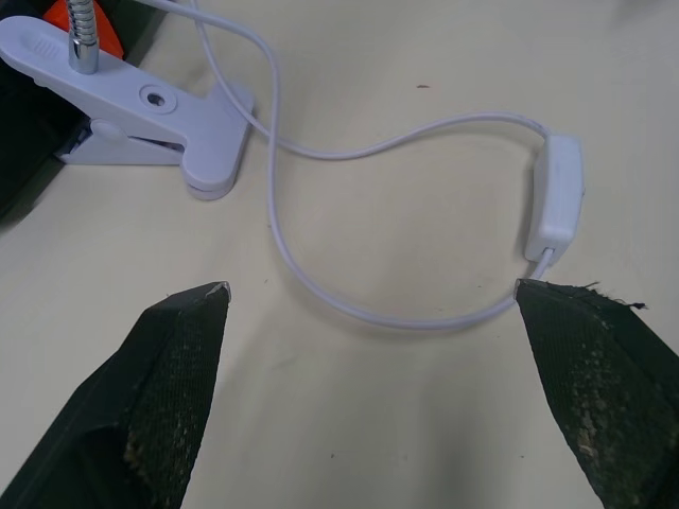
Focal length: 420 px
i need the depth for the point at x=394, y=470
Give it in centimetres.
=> 14.5 cm
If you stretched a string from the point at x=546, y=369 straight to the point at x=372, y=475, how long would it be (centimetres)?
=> 8.3 cm
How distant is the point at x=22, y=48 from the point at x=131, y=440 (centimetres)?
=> 18.6 cm
